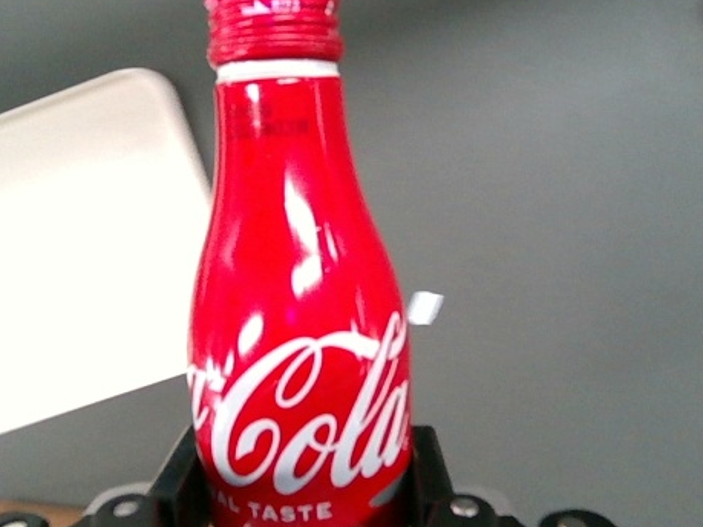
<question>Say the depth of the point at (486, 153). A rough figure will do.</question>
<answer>50cm</answer>
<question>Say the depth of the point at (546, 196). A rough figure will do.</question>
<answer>51cm</answer>
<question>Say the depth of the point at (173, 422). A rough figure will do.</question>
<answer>53cm</answer>
